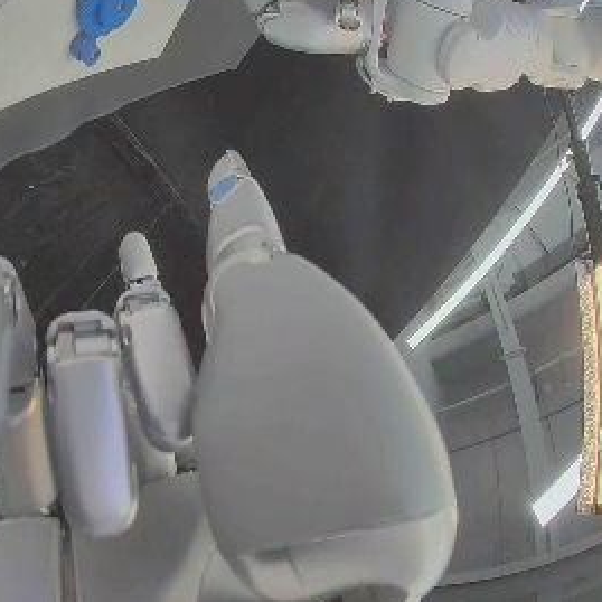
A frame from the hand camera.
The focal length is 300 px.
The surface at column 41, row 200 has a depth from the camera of 0.52 m.
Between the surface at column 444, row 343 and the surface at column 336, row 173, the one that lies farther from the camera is the surface at column 444, row 343.
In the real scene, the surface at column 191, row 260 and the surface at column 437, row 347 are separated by 2.47 m, point to point.
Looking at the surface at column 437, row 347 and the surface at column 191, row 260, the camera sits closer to the surface at column 191, row 260.
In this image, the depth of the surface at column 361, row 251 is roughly 1.21 m.
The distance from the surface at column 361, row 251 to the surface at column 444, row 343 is 1.93 m.
